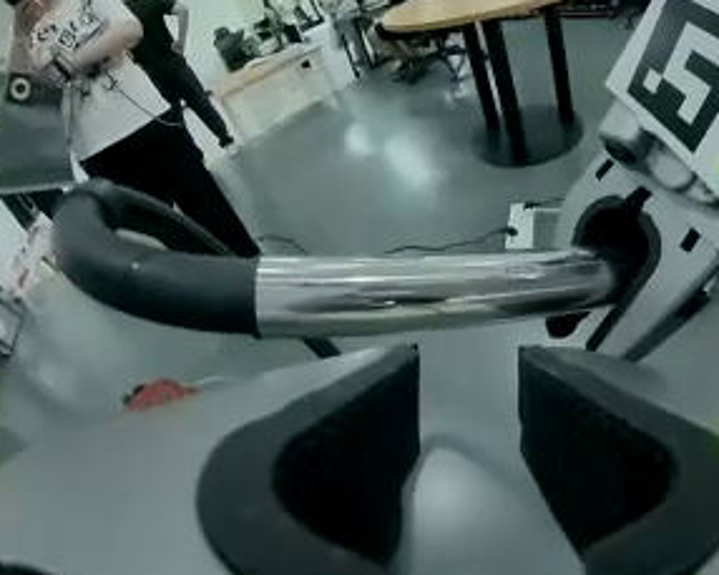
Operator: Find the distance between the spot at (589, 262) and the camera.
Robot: 18 cm.
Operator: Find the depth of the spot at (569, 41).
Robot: 218 cm.
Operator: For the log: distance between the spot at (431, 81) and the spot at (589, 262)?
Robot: 292 cm.
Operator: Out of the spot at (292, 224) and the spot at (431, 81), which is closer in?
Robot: The spot at (292, 224).
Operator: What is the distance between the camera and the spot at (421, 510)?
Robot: 94 cm.
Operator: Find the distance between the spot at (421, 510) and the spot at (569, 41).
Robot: 305 cm.
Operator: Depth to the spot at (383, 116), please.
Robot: 249 cm.
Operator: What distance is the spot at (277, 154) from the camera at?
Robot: 280 cm.
